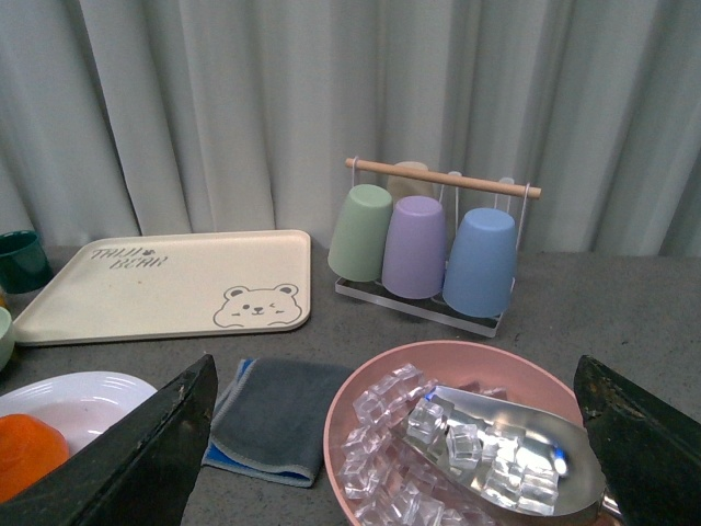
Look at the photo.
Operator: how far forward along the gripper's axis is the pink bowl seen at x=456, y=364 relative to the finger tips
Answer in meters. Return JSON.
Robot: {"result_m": 0.220}
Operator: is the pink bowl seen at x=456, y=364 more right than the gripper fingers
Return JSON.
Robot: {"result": true}
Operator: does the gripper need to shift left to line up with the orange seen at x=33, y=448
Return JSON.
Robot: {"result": true}
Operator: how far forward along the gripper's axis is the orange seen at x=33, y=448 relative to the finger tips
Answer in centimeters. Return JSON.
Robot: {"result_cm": 15.5}
